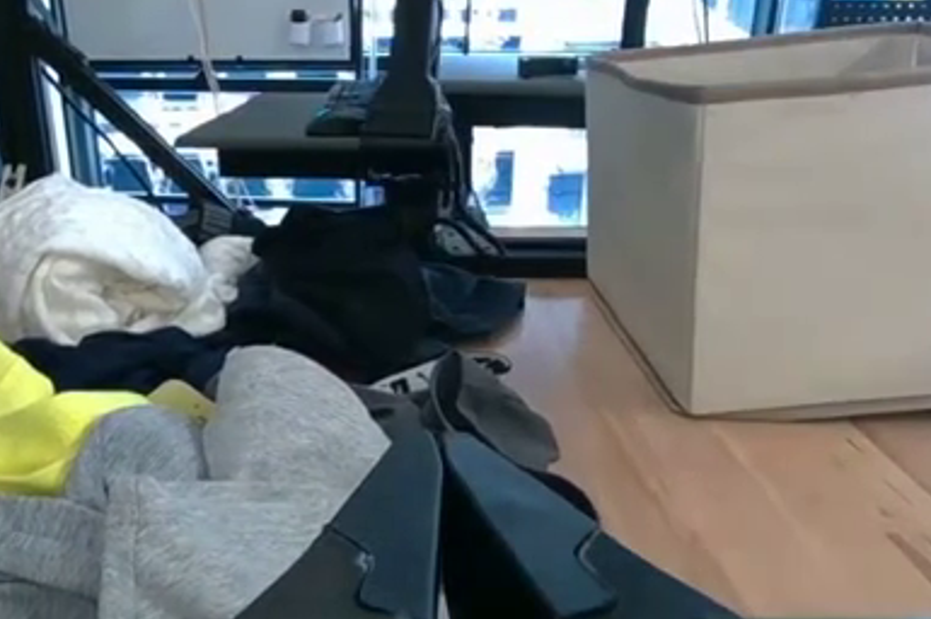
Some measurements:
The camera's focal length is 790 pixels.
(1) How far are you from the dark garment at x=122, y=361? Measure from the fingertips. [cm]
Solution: 35.3 centimeters.
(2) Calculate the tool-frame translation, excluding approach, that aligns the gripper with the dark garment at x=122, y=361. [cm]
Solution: Left 15.4 centimeters, down 11.1 centimeters.
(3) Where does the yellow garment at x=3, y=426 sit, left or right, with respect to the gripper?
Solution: Left.
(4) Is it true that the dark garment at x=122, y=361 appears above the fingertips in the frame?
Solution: Yes.
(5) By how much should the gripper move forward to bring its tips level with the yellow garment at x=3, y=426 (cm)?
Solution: 13.5 centimeters.
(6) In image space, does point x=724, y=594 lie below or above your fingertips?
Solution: Below.
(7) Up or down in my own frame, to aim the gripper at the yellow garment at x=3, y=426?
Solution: Down.
